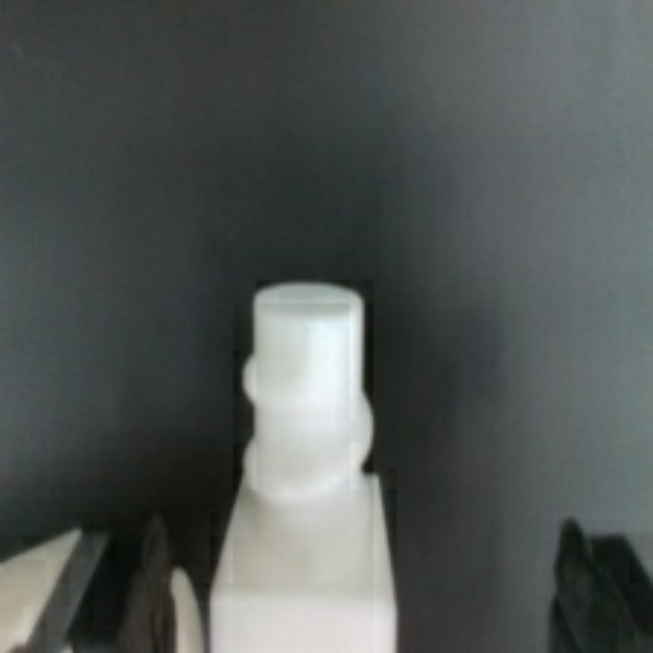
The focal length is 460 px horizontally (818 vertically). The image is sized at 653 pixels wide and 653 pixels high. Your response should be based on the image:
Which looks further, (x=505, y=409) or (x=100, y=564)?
(x=505, y=409)

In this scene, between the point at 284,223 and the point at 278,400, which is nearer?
the point at 278,400

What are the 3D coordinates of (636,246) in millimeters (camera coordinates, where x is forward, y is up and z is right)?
(100, 9, 66)

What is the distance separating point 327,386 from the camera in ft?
0.260

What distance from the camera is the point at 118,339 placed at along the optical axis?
0.336 ft

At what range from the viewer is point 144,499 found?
107 mm

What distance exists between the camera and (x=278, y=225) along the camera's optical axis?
0.100 meters

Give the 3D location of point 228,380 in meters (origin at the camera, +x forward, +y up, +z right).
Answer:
(0.104, -0.008, -0.023)

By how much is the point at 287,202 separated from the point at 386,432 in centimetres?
3.7

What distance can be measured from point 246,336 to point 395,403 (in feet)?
0.113

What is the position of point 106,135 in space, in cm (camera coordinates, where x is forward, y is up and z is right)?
(9.7, 2.2, -4.7)

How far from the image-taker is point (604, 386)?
104 mm

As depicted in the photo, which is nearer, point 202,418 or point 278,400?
point 278,400

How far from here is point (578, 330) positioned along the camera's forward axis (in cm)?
10.3

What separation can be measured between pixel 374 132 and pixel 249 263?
3.1cm

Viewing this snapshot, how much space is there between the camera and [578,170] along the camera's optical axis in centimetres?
9.9

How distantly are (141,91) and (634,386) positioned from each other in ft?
0.373

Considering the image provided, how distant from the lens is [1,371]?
4.07 inches

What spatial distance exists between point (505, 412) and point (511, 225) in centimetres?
2.4

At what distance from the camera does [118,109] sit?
9.7cm

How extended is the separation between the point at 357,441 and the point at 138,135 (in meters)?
0.059
